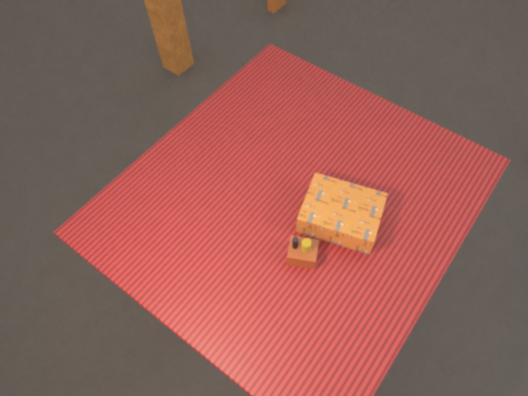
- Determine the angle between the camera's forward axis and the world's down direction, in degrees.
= 33
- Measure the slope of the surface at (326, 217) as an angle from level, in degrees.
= 0
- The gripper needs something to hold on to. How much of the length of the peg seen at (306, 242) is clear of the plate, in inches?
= 1.5
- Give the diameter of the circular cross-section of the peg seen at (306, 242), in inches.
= 1.0
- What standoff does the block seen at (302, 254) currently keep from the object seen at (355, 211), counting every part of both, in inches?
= 1.1
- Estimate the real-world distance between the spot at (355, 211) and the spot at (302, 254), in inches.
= 7.6
